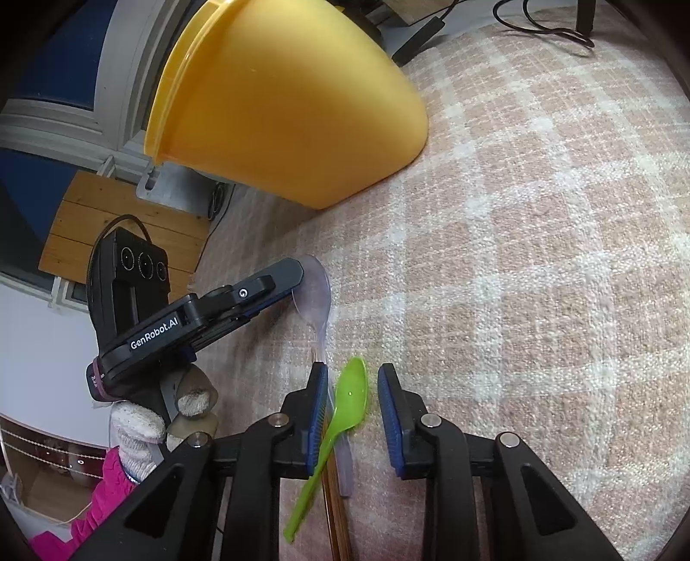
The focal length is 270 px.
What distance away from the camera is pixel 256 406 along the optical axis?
216mm

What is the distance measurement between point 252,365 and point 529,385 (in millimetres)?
225

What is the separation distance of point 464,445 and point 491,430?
32 mm

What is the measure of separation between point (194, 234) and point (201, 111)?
23.43 inches

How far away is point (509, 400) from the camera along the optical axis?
82mm

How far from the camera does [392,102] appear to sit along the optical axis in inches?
4.39

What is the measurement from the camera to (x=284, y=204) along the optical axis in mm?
263

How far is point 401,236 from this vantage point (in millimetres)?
140

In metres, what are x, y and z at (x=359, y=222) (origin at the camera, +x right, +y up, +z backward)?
(0.008, 0.051, -0.169)

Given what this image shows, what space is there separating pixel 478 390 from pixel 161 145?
20.0 centimetres

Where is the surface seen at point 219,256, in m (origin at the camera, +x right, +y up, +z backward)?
(-0.223, 0.077, -0.422)

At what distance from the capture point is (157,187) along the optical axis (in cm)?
51.3

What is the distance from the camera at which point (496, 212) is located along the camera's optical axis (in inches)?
4.00

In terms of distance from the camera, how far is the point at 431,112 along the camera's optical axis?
14.1cm

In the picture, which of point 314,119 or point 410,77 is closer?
point 314,119

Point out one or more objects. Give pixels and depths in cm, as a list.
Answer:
- checked cloth [538, 258]: 8.5 cm
- green spoon [352, 398]: 13.4 cm

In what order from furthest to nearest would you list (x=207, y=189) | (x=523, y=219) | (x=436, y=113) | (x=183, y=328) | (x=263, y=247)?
(x=207, y=189) → (x=263, y=247) → (x=436, y=113) → (x=183, y=328) → (x=523, y=219)

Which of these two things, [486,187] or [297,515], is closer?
[486,187]
